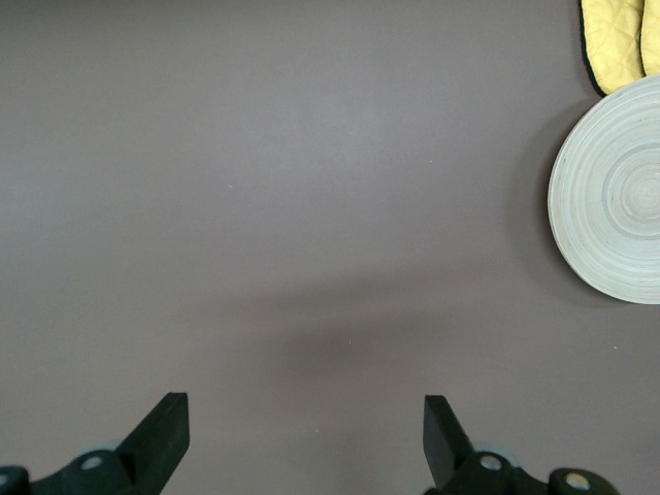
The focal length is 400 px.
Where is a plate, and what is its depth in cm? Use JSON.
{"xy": [603, 193], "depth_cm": 52.6}
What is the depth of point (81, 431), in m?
0.613
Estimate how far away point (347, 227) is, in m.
0.556
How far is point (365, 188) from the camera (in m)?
0.548
